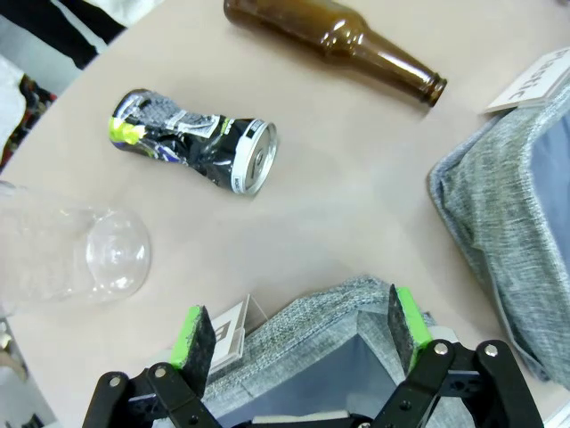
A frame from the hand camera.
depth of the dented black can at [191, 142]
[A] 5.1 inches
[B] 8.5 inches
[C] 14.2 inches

[B]

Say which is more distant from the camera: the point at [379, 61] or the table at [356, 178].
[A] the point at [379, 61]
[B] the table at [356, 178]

[B]

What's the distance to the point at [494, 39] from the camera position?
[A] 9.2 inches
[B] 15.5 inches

[A]

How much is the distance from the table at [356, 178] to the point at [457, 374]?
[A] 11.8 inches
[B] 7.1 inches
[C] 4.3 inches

[B]

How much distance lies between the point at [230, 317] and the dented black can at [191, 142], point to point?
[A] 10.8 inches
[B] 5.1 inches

[B]

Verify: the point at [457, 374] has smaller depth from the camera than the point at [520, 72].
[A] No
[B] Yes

[B]

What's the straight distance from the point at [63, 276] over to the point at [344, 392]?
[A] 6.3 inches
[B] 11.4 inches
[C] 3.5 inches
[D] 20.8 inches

[B]

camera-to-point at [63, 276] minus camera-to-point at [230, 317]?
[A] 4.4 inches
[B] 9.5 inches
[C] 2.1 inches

[C]

